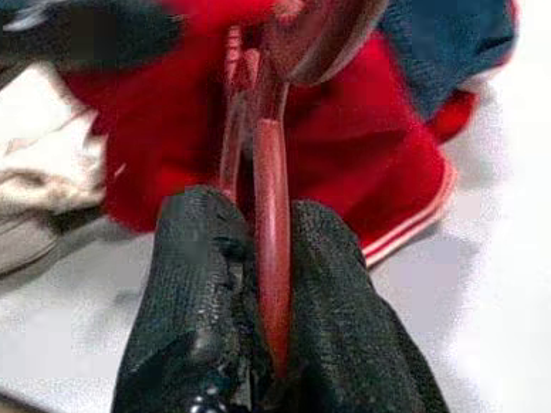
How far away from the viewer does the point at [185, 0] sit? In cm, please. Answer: Maybe 16.4cm.
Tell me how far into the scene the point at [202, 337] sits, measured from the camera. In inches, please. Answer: Depth: 2.4in.
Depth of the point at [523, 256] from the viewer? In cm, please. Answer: That's 30.8cm.
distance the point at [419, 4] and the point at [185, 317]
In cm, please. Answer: approx 36.6cm
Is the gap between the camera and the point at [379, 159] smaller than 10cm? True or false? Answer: False.
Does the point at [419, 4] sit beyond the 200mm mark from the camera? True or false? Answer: True.
